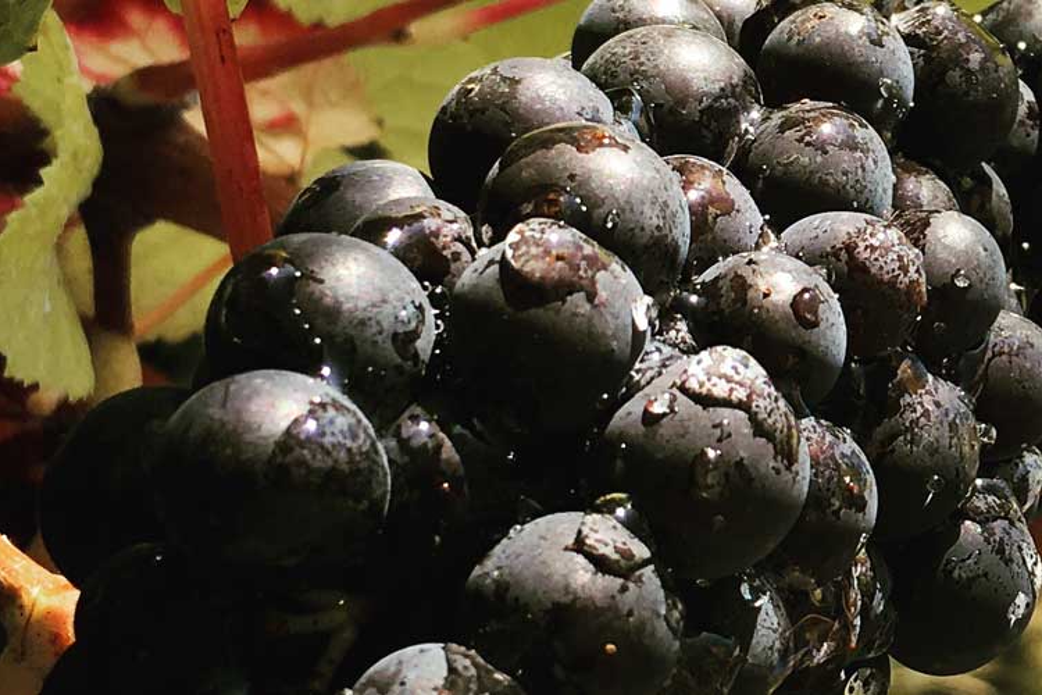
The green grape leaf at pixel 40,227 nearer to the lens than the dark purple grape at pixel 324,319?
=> Nope.
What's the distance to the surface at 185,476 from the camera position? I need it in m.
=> 0.142 metres.
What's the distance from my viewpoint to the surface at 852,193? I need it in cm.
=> 16.6 centimetres.
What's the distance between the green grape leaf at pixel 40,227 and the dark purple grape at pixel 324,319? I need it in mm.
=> 50 millimetres.
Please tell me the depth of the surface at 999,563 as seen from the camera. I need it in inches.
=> 6.8 inches.
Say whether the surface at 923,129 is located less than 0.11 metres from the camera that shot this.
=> Nope.
